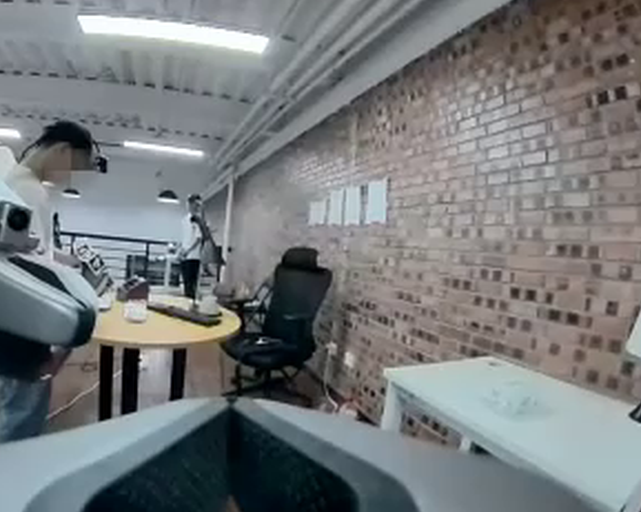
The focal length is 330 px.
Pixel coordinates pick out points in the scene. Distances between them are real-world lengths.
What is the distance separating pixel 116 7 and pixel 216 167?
282.1 centimetres

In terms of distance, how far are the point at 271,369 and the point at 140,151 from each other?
3.783 meters

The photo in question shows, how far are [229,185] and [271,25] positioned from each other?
268.6 cm

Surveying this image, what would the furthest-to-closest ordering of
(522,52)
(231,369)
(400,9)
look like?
(231,369) → (400,9) → (522,52)

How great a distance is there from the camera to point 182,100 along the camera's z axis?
11.771 feet

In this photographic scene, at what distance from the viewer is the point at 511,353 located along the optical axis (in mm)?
1327

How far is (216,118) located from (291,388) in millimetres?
3272

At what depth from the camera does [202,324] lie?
4.566ft

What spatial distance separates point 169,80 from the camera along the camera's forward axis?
3256 millimetres

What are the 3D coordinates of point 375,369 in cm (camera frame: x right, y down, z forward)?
(35.8, 69.8, 208.6)

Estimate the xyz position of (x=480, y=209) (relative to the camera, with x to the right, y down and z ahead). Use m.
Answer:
(0.735, -0.204, 1.527)

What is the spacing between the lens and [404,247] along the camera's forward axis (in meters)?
1.963

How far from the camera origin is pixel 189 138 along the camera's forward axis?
4245 mm

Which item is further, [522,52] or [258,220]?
[258,220]

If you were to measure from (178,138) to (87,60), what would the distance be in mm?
1690

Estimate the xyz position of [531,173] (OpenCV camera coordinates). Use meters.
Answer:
(0.864, -0.315, 1.296)

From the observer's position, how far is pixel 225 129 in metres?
4.077

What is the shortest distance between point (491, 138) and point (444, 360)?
3.426ft

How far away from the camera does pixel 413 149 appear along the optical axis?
1.927m

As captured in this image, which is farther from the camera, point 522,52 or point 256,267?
point 256,267

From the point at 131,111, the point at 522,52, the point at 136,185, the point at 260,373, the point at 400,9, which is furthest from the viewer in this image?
the point at 136,185

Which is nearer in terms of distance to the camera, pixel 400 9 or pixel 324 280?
pixel 400 9

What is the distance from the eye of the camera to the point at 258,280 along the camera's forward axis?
13.956 feet
